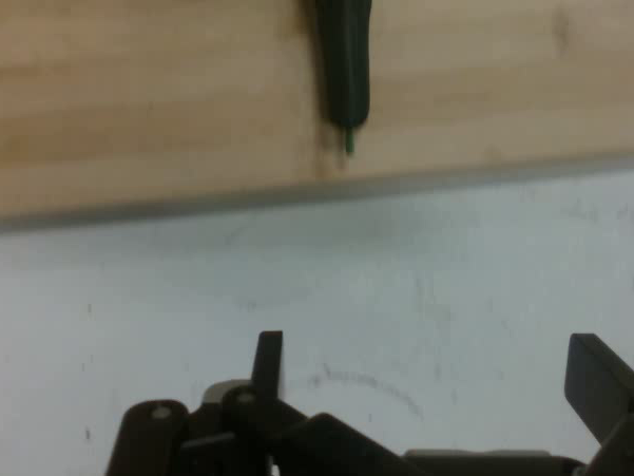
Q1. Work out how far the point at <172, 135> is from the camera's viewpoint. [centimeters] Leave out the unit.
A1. 29.8

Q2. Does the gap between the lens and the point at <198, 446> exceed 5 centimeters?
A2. Yes.

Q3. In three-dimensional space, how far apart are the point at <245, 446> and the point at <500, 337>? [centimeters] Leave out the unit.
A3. 20.3

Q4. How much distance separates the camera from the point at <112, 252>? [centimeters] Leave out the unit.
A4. 31.2

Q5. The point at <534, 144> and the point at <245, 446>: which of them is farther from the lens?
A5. point at <534, 144>

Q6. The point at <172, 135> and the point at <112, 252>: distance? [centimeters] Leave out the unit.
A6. 6.5

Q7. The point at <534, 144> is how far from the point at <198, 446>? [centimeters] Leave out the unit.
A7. 23.6

